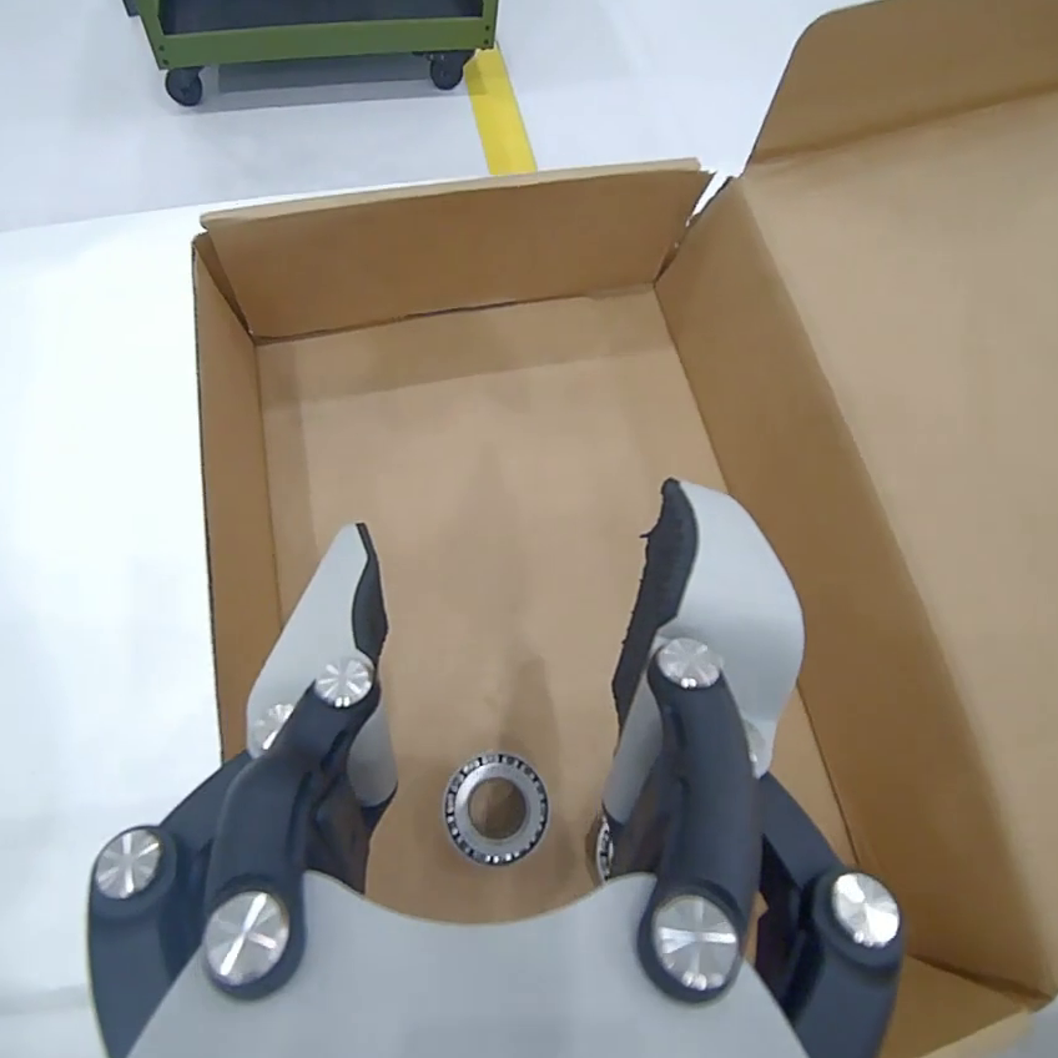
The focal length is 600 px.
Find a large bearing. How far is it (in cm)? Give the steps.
Location: (498, 771)
Edge pixels: (496, 752), (496, 865)
Size in the image = 865 - 752 = 113 px
Real size ~ 3.7 cm
Distance from the camera = focal length * real size / size in the image = 600 * 3.7 / 113 = 19.6 cm
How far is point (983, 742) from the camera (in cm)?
16.5
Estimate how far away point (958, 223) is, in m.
0.205
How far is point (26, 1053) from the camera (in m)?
0.185
